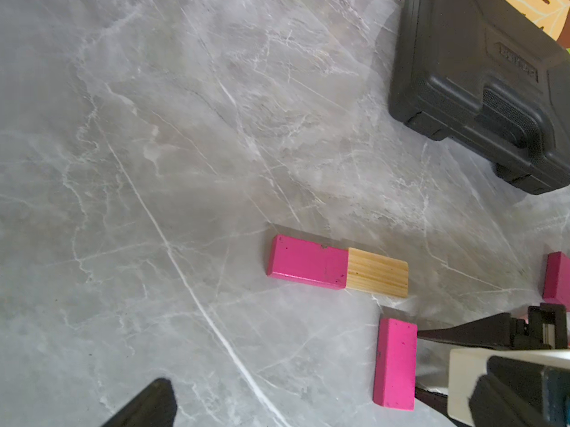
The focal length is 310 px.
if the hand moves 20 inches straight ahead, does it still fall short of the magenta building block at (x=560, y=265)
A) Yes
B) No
B)
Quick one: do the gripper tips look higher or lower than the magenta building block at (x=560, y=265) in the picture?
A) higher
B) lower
B)
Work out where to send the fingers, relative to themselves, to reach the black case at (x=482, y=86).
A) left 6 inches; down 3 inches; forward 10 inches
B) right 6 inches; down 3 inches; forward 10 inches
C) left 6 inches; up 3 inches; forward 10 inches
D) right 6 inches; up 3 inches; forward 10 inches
D)
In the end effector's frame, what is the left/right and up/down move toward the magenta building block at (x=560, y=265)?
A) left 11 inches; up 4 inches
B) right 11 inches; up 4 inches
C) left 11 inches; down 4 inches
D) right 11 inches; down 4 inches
D)
